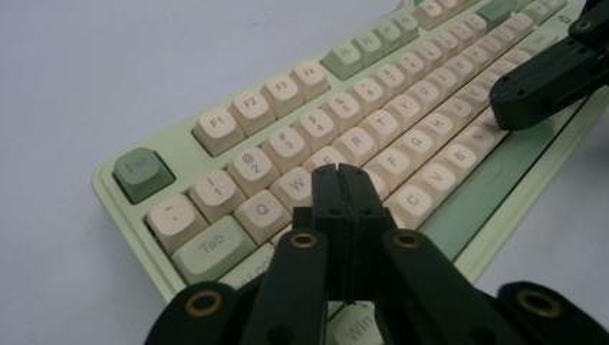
pixel (170, 220) z-depth	118 millimetres
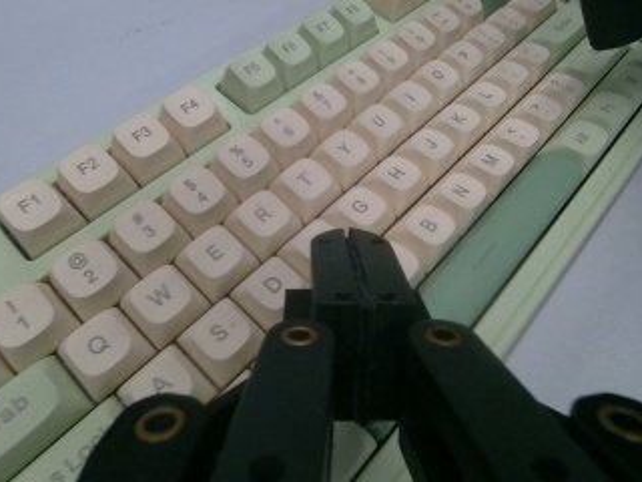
the space bar at (508, 231) z-depth	138 millimetres
